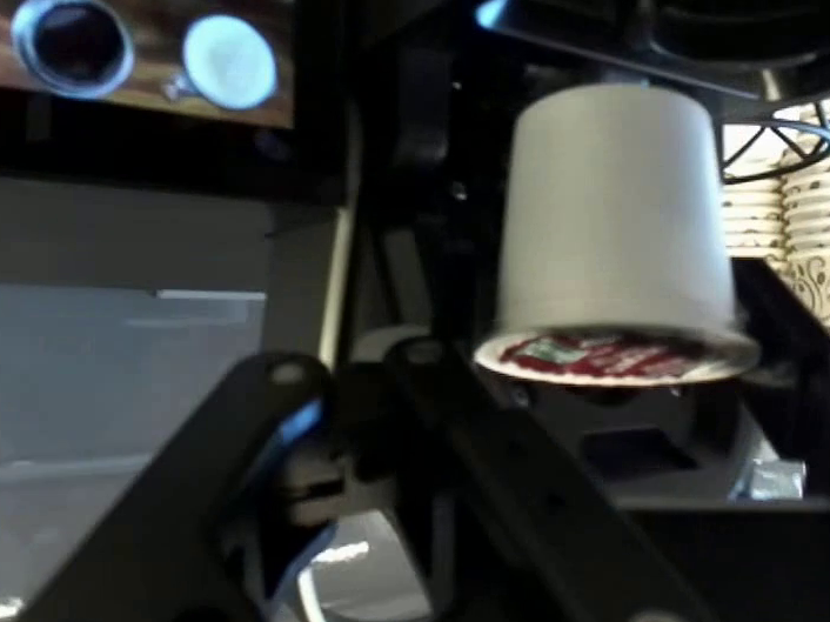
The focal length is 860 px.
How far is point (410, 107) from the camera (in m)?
0.182
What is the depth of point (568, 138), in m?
0.147
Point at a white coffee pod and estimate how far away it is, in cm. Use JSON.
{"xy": [618, 204], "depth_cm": 14.0}
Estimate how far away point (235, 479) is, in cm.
9.6
